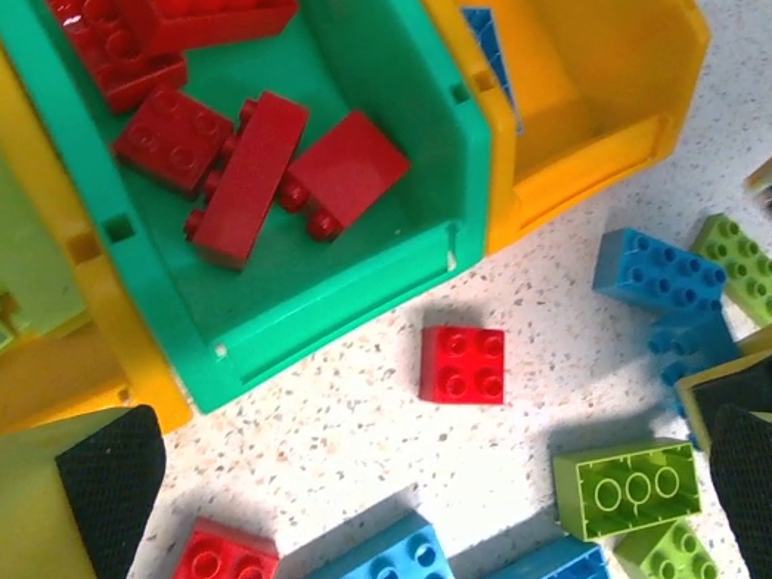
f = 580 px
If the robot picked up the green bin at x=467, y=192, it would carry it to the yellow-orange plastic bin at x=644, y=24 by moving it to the right in the frame.
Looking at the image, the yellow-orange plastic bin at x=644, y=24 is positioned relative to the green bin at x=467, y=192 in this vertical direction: up.
